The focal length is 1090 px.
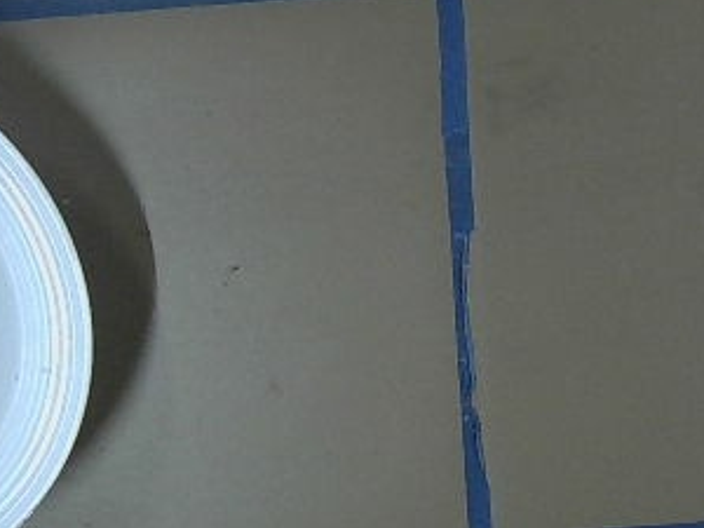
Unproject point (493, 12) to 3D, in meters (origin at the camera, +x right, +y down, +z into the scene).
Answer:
(0.055, -0.098, 0.419)

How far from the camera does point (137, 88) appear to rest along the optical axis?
43.3 centimetres

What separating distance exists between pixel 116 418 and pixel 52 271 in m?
0.079

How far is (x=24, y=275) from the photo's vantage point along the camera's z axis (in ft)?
1.373

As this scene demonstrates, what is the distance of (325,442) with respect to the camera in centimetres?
46.1

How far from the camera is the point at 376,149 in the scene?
433 mm

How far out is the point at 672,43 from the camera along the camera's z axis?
1.369ft

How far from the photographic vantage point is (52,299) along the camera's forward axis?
41.9 centimetres

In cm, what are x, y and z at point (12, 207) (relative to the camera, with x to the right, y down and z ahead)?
(-12.5, -2.1, 41.2)

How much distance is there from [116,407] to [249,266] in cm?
8.3

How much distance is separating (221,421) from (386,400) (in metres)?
0.069

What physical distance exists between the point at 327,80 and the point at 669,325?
171mm

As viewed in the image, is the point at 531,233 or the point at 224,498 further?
the point at 224,498

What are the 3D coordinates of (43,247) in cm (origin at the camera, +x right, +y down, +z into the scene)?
(-11.4, -0.6, 41.4)

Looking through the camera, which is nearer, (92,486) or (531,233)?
(531,233)

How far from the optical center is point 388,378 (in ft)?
1.487

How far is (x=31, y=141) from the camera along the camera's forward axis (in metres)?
0.440

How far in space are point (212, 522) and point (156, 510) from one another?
2.4 centimetres

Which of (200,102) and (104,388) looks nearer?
(200,102)

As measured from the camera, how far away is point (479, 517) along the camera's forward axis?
465 millimetres

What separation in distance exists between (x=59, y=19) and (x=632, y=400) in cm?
27.6
